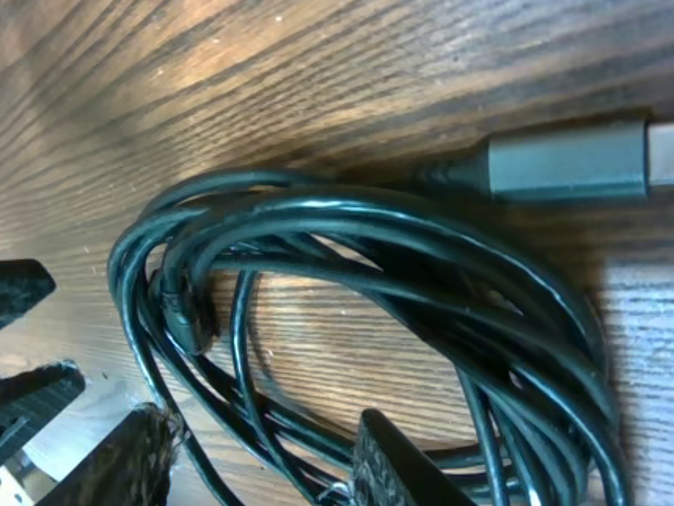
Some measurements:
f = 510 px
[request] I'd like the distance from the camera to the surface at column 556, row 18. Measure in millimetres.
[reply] 75 millimetres
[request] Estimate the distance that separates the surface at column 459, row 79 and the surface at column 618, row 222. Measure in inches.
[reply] 1.3 inches
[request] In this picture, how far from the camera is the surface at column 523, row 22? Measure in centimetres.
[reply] 7.7 centimetres
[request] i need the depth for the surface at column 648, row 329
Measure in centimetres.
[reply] 9.3 centimetres
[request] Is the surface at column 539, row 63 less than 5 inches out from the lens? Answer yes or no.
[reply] yes
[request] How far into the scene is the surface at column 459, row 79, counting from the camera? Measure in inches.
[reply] 3.4 inches
